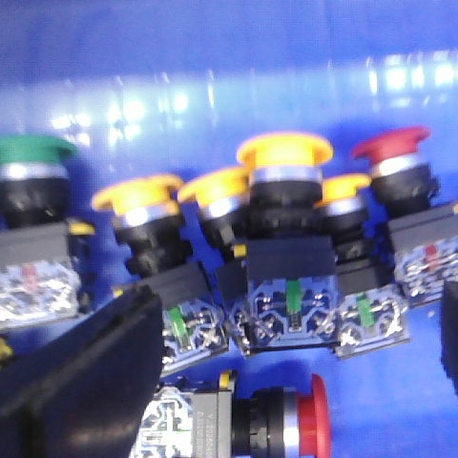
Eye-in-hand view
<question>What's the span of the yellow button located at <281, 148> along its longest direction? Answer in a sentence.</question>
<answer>The span of the yellow button located at <281, 148> along its longest direction is 3.7 cm.</answer>
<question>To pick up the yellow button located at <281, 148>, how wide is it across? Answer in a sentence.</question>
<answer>A grasp on the yellow button located at <281, 148> requires a jaw opening of about 1.2 cm.</answer>
